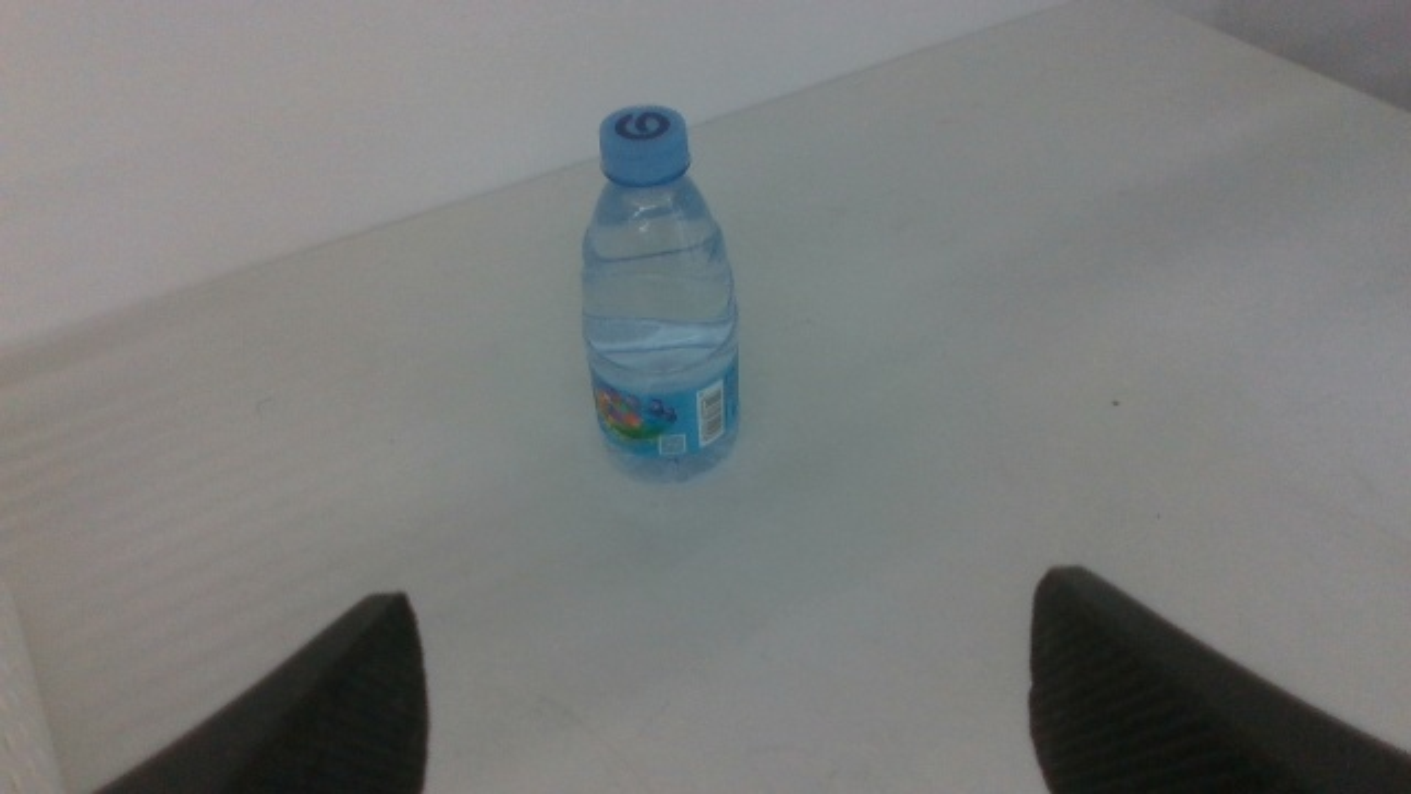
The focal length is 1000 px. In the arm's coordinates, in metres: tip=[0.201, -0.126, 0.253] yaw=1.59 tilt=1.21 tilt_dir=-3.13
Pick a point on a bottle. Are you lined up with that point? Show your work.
Bottle: at (662, 298)
Where the gripper would land if it went straight down: below the picture
Offset right in the picture ≈ -0.018 m
Offset up in the picture ≈ 0.246 m
Picture right, in the arm's axes = (cos(yaw), sin(yaw)) = (cos(1.59), sin(1.59)) = (-0.019, 1.000)
Picture up, in the arm's axes = (-sin(yaw), cos(yaw)) = (-1.000, -0.019)
Move = offset right × picture right + offset up × picture up = -0.018 × (-0.019, 1.000) + 0.246 × (-1.000, -0.019) = (-0.246, -0.023) m
Goal = tip + move = (0.201, -0.126) + (-0.246, -0.023) = (-0.045, -0.149) m
Length of the move = √((-0.246)² + (-0.023)²) = 0.247 m
Lined up (within 0.02 m)? 0.247 ≥ 0.02, so no
